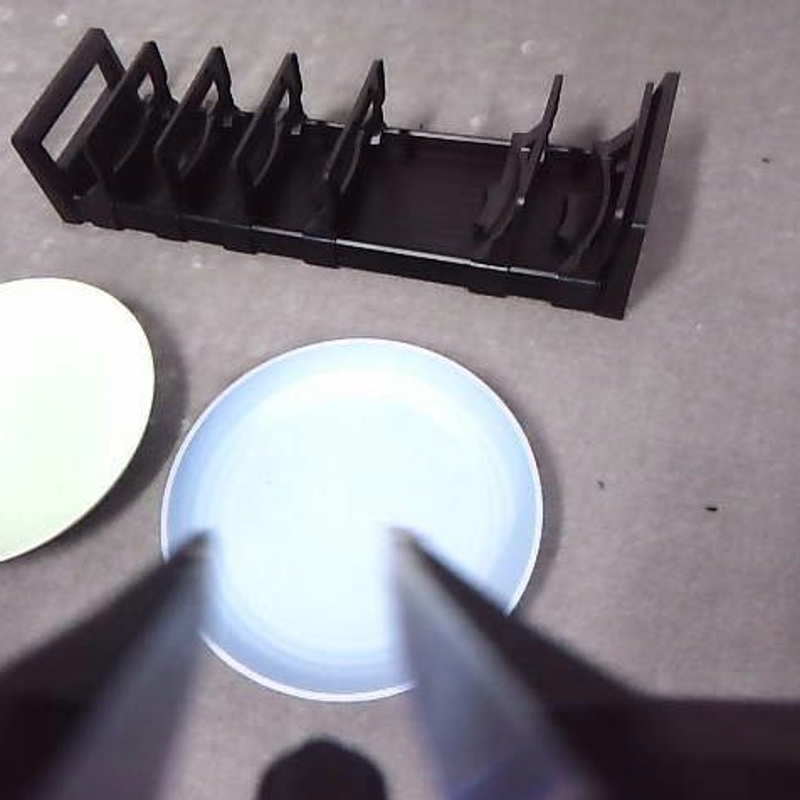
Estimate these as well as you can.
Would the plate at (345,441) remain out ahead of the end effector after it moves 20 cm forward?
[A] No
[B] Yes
B

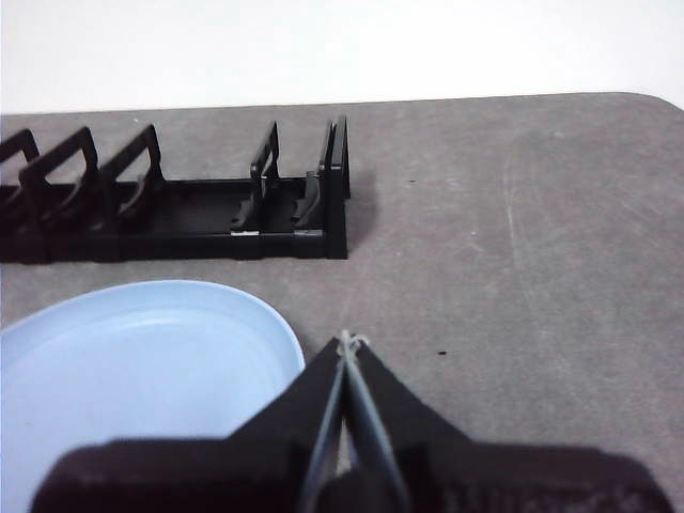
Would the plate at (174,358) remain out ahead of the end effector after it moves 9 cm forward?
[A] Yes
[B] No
A

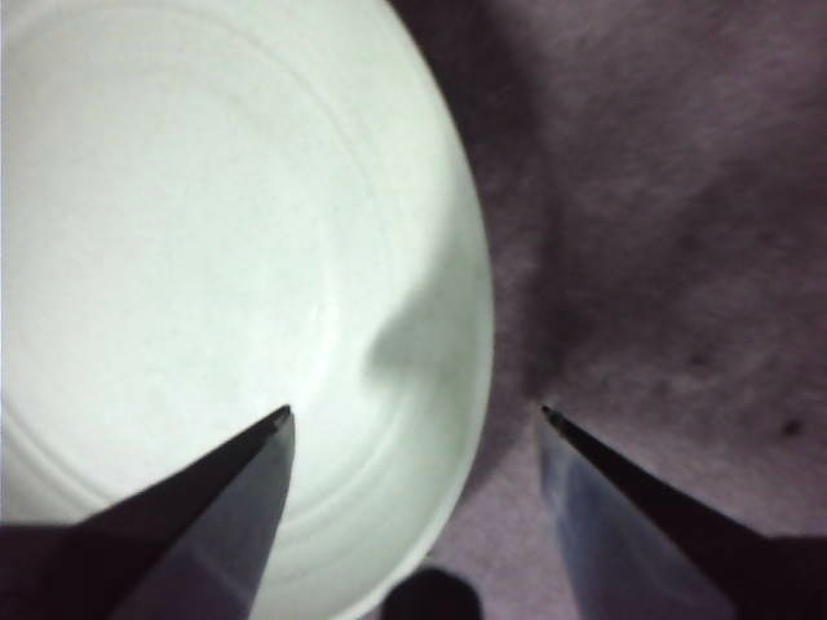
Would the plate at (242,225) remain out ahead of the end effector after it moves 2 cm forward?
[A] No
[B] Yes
B

